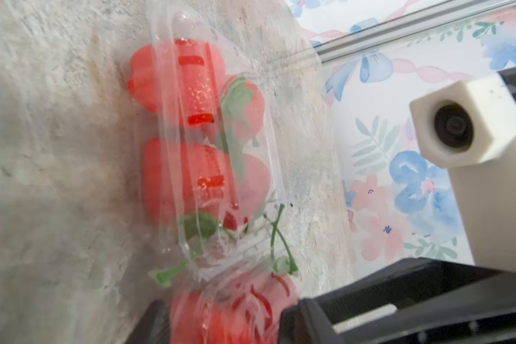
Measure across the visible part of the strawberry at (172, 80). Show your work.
Actual size: about 3.7 cm
Opposite edges: (131, 74), (218, 87)
Size in the image = sqrt((218 - 131)^2 + (87 - 74)^2) = 88 px
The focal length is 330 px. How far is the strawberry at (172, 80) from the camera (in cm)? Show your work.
Distance = focal length * actual size / size in the image = 330 * 3.7 / 88 = 13.9 cm
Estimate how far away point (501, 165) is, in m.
0.13
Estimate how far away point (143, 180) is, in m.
0.14
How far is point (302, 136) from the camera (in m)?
0.41
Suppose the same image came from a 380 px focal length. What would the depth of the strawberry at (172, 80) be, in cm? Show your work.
Distance = focal length * actual size / size in the image = 380 * 3.7 / 88 = 16.0 cm
